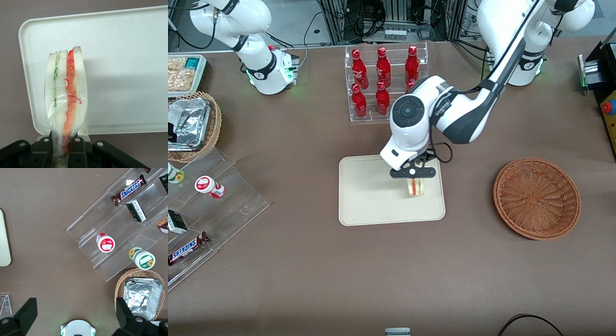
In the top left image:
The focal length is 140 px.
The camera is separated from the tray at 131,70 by 0.30 m.
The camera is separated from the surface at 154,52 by 0.29 m.
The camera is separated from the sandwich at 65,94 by 0.13 m.
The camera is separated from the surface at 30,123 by 0.33 m.
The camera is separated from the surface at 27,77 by 0.30 m.
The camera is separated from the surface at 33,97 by 0.31 m.
